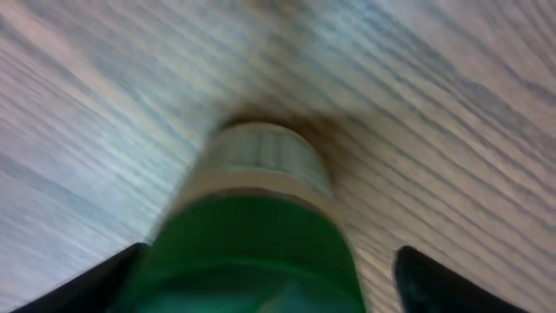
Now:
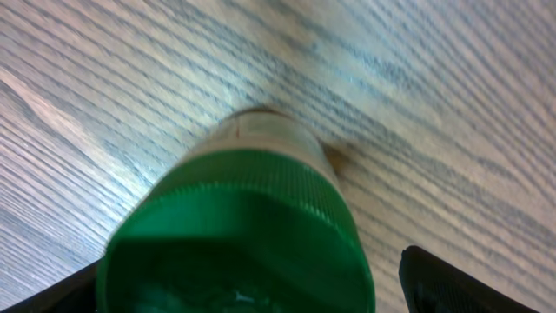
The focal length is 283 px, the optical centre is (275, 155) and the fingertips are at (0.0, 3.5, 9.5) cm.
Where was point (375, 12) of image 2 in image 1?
out of view
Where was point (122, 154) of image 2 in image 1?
[119, 75]
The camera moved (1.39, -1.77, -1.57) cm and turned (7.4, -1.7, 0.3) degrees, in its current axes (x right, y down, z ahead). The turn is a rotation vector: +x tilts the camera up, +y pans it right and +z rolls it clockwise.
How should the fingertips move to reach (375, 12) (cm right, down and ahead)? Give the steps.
In image 1: out of view, so can't triangulate
Estimated depth ≈ 12.0 cm
Right of the camera = (x − centre x) × depth / focal length = (375 − 275) × 12.0 / 283 = 4.2 cm
Down from the camera = (y − centre y) × depth / focal length = (12 − 155) × 12.0 / 283 = -6.1 cm
Offset = (right, down, depth) − fingertips = (4.2, -6.1, 12.0) − (0.0, 3.5, 9.5) = (4.2, -9.6, 2.5) cm
Between the fingers? no
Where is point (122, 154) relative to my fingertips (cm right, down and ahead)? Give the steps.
In image 1: (119, 75)
Lens distortion: small
Corrected for the turn = (119, 75) rotated by (-7.4, 1.7, -0.3) degrees = (133, 115)
Shift in y = 115 − 154 = -39 px
Pixels from centre = 115 − 155 = -40 px
Depth = (focal length × move down − pixels from centre × move ahead) / shift = (283 × (-1.77) − (-40) × (-1.57)) / (-39) = (-500.91 − 62.8) / (-39) = -563.71 / (-39) = 14.5 cm
Right of the camera = (x − centre x) × depth / focal length = (122 − 275) × 14.5 / 283 = -7.8 cm
Down from the camera = (y − centre y) × depth / focal length = (154 − 155) × 14.5 / 283 = -0.1 cm
Offset = (right, down, depth) − fingertips = (-7.8, -0.1, 14.5) − (0.0, 3.5, 9.5) = (-7.8, -3.6, 5.0) cm
Between the fingers? no
